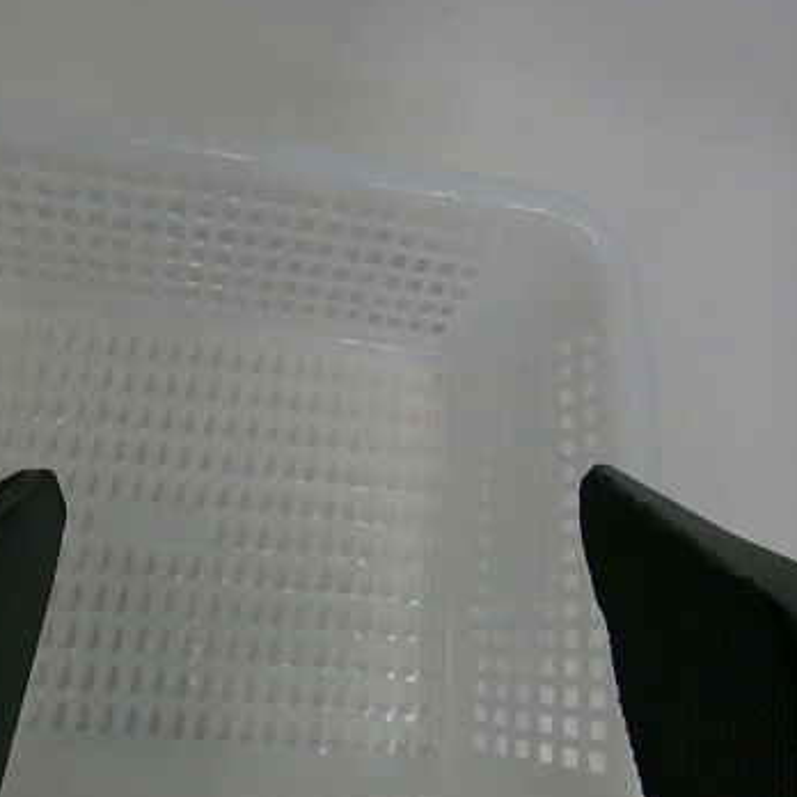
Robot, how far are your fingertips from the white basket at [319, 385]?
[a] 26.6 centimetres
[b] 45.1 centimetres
[a]
